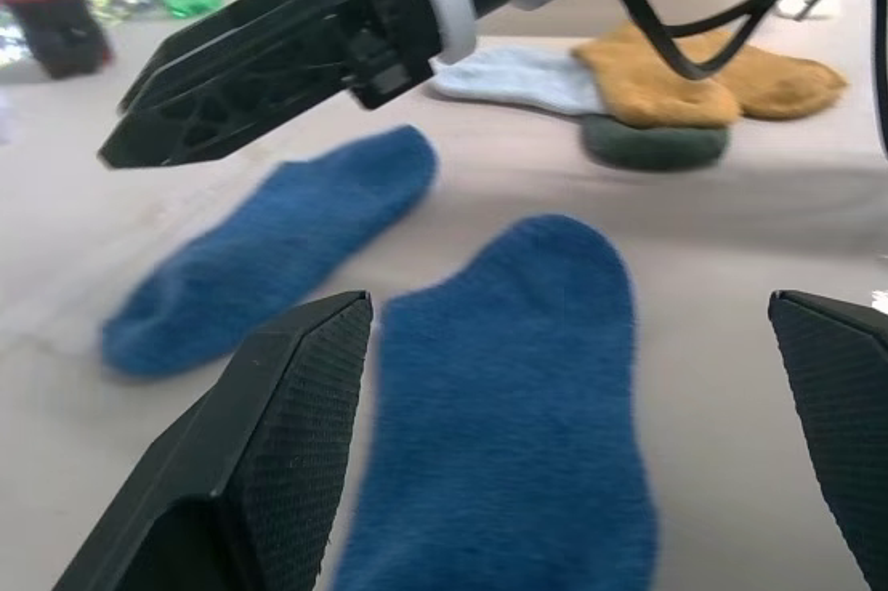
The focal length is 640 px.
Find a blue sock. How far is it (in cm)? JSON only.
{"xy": [326, 205], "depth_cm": 28.5}
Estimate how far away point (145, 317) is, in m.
0.230
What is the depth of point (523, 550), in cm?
14.5
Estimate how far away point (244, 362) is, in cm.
7.3
